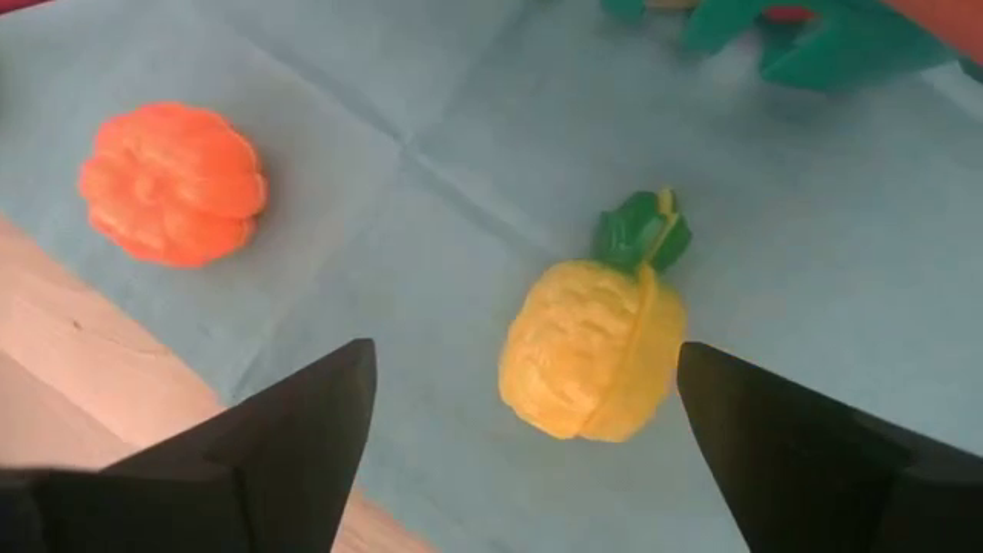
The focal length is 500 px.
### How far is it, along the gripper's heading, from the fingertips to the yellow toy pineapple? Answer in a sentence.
In the gripper's forward direction, the gap from the tips to the yellow toy pineapple measures 22 mm.

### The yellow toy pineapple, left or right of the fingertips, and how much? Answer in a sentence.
The left/right gap between the gripper fingers and the yellow toy pineapple measures 18 mm to the right.

